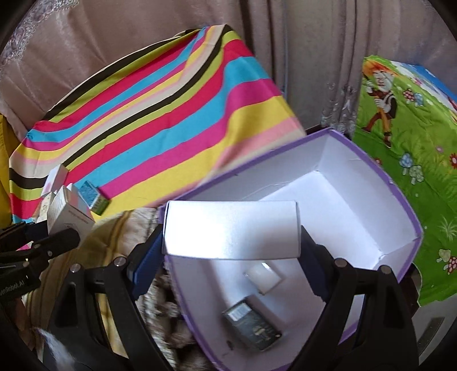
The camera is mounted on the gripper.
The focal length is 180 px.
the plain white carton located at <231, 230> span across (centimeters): 3.4
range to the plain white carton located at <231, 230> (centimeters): 9.6
